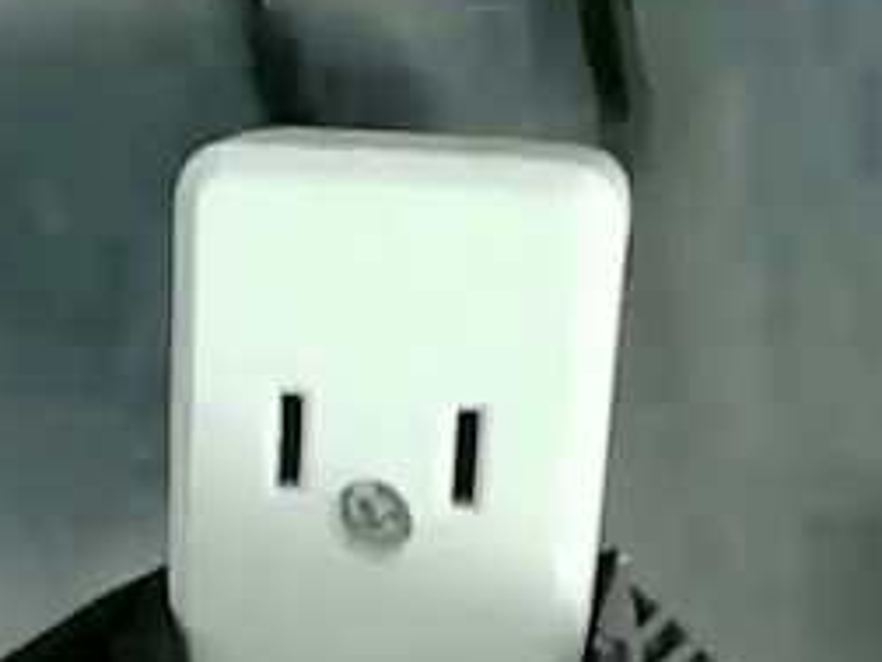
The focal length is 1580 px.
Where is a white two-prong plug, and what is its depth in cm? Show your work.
Position in the image: (393, 299)
Opposite edges: (173, 508), (595, 538)
Apparent size = sqrt((595 - 173)^2 + (538 - 508)^2) = 423 px
Real size: about 3.2 cm
Distance from the camera = focal length * real size / apparent size = 1580 * 3.2 / 423 = 12.0 cm
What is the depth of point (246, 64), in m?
0.128
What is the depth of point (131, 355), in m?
0.143
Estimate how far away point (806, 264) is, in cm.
13.9
